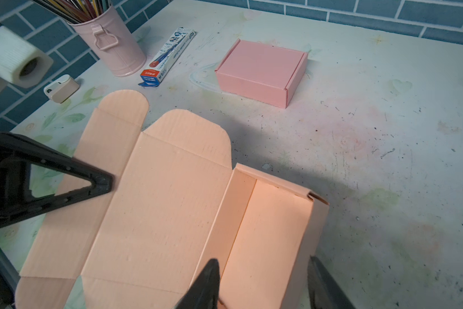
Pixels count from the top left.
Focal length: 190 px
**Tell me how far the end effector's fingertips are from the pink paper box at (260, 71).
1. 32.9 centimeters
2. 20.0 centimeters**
1

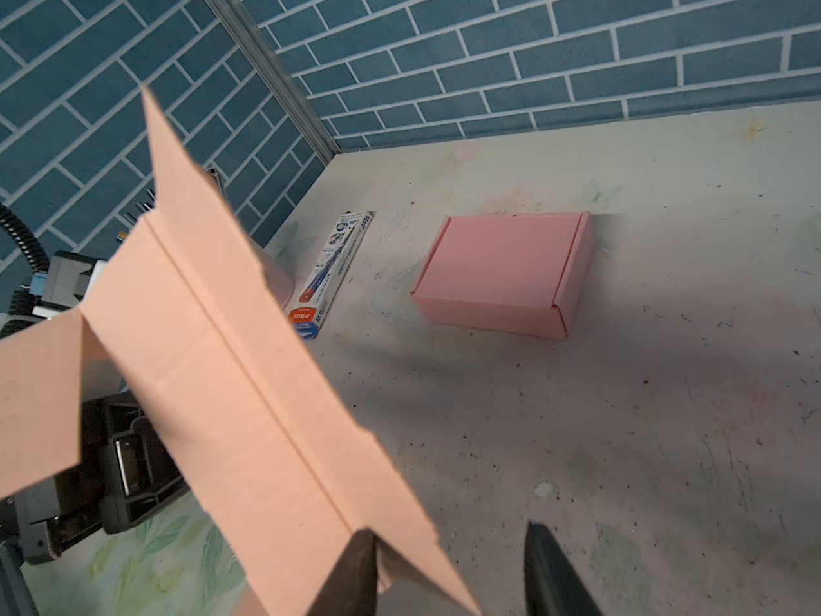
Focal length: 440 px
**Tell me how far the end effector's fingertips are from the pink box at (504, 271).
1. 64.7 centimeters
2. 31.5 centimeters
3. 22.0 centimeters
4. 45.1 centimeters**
2

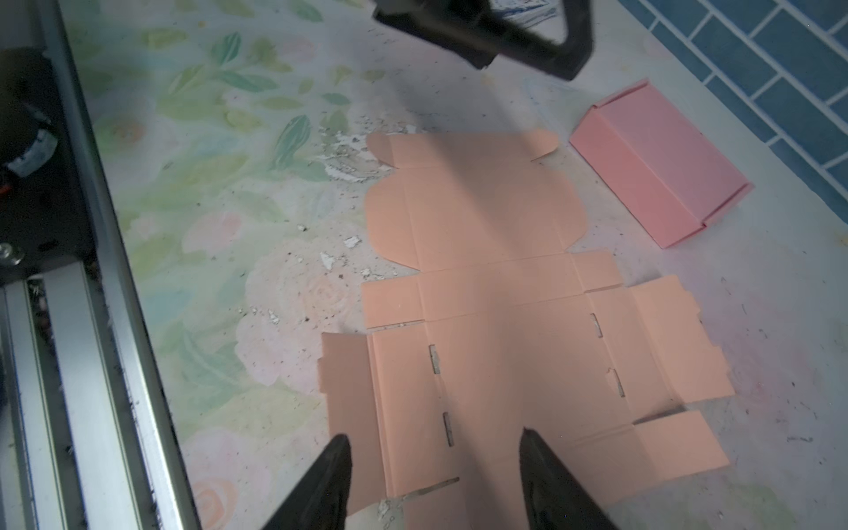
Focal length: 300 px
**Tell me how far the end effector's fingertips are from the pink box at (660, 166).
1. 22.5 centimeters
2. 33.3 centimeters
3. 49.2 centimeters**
2

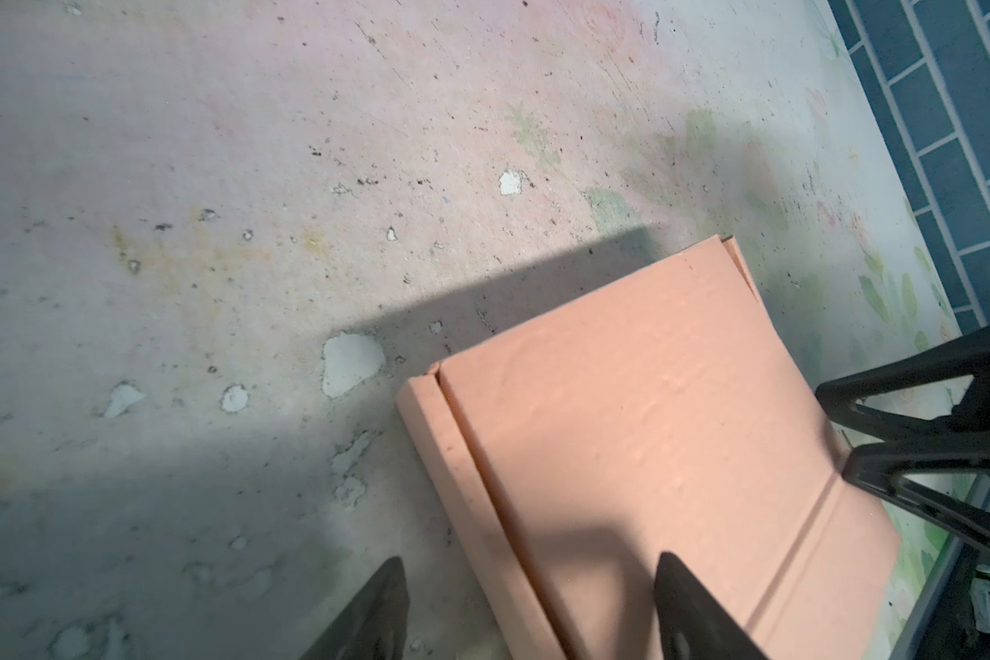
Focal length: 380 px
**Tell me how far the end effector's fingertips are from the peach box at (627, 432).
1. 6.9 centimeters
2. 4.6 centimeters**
2

